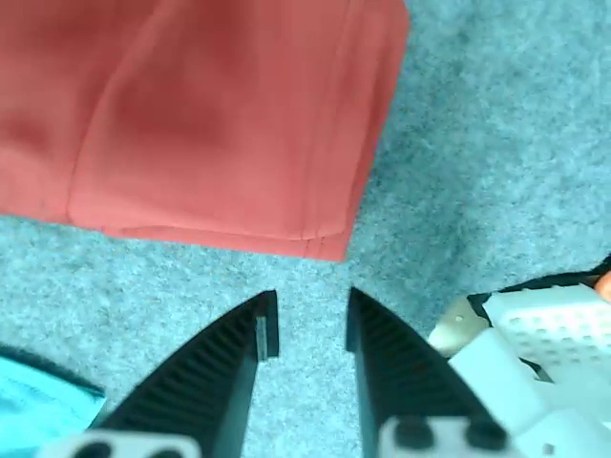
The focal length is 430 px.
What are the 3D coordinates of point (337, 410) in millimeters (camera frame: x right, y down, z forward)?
(19, 101, 242)

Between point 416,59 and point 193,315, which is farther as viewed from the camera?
point 193,315

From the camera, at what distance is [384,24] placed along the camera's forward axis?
5.99 inches

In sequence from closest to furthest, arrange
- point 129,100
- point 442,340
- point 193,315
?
point 129,100, point 193,315, point 442,340

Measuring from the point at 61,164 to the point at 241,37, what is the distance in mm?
80

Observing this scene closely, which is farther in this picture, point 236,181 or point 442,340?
point 442,340

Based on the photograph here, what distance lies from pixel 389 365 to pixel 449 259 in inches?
4.72

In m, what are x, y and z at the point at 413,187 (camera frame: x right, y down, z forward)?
(0.047, -0.018, 0.185)

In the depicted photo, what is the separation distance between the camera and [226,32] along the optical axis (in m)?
0.15

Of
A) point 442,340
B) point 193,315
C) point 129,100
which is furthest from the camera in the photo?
point 442,340

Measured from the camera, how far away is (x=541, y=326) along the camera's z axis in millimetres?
209

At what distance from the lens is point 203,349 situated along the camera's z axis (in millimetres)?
104

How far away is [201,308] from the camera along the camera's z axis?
20.2 cm

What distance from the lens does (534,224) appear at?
20.0 cm

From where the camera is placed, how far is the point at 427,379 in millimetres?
92

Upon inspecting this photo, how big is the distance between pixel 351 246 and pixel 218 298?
0.07 m

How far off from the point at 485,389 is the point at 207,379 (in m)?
0.14

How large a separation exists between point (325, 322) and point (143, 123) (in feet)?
0.40

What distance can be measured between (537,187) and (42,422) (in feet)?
0.83

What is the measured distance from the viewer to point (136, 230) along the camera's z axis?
17.7 cm

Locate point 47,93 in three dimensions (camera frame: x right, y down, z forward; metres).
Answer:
(-0.089, -0.047, 0.150)

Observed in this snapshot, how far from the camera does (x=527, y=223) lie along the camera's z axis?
19.9 centimetres

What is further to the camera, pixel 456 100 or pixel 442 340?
pixel 442 340
